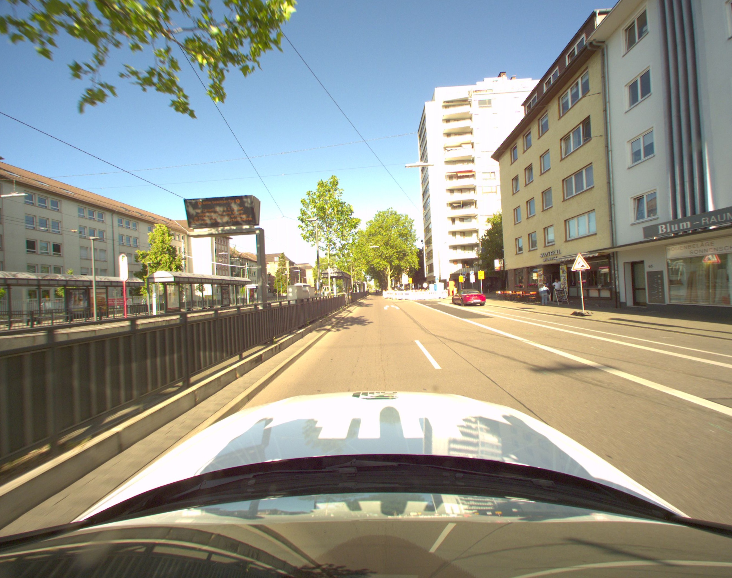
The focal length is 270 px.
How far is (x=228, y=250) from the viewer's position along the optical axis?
7468cm

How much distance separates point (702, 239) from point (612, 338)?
7374mm

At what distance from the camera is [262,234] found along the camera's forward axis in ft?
21.5

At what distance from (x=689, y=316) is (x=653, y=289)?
2.38m

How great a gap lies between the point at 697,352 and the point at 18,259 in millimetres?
60183

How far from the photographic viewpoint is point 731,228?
9.00m

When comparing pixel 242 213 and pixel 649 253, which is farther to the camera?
pixel 649 253

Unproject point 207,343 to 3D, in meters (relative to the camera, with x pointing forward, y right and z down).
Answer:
(4.03, -2.42, 0.82)

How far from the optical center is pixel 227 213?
600cm

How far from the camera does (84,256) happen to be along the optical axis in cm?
4332

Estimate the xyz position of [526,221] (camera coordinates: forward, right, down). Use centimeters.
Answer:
(2307, 1309, -548)

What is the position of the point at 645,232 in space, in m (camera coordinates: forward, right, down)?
(11.50, 11.52, -2.30)

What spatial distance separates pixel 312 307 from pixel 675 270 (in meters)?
15.6

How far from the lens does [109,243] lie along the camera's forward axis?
155ft

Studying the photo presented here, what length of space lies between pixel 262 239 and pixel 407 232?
182 ft

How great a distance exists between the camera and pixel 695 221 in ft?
31.7

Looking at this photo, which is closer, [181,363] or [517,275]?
[181,363]

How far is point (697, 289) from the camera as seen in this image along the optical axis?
36.4 feet

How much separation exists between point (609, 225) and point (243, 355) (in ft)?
61.5

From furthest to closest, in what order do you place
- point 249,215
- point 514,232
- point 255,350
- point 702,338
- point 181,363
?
point 514,232 > point 702,338 > point 249,215 > point 255,350 > point 181,363

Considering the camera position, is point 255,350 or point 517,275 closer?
point 255,350

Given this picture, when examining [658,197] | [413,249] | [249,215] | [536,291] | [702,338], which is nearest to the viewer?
[249,215]

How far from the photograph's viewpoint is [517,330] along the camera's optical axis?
9.54m
